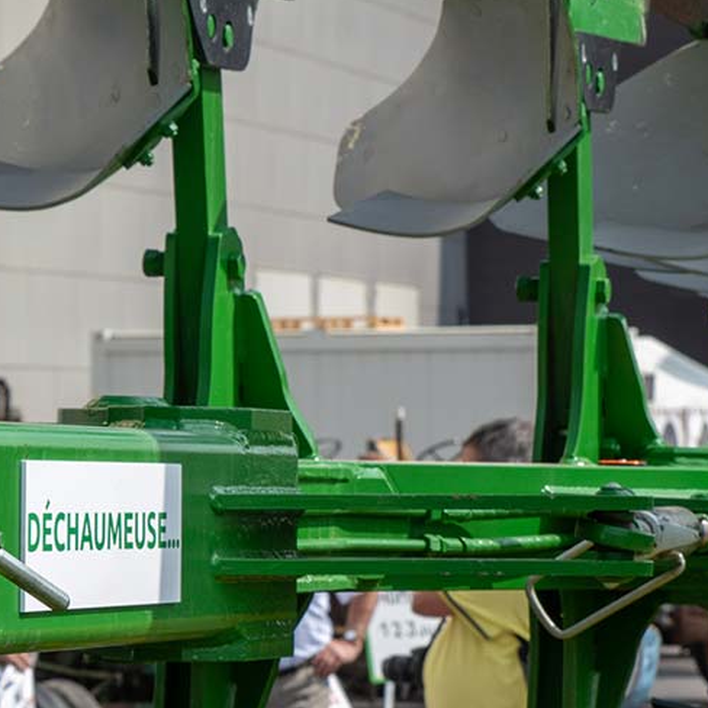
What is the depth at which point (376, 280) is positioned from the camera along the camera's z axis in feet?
113

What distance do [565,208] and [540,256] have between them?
32530 millimetres

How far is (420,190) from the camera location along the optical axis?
259 inches

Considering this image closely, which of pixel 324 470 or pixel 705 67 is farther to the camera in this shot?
pixel 705 67

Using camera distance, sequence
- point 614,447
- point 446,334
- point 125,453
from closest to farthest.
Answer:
point 125,453, point 614,447, point 446,334

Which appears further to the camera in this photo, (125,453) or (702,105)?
(702,105)

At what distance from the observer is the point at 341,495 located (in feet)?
17.6

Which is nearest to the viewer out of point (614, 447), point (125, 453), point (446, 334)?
point (125, 453)

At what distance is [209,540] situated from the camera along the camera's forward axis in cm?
515

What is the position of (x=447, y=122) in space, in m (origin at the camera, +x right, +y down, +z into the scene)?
(0.24, -0.61, 6.65)

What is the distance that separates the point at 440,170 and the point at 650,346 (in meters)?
15.9

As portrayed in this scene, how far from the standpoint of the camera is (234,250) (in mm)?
5848

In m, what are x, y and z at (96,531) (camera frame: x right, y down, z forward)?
(-0.48, 0.33, 4.66)

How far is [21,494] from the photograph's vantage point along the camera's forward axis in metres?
4.38

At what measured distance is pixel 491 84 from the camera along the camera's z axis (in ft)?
21.8

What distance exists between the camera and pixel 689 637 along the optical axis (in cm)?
1486

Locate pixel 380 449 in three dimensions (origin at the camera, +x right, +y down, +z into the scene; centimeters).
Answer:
(19, 67, 1756)

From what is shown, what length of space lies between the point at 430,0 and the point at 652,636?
94.6 feet

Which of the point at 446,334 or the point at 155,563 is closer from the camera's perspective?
the point at 155,563

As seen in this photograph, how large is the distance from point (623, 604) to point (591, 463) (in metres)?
0.86

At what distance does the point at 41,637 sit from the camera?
4.46m

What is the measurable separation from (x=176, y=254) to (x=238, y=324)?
0.22 m

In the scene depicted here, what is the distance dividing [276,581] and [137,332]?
23469mm
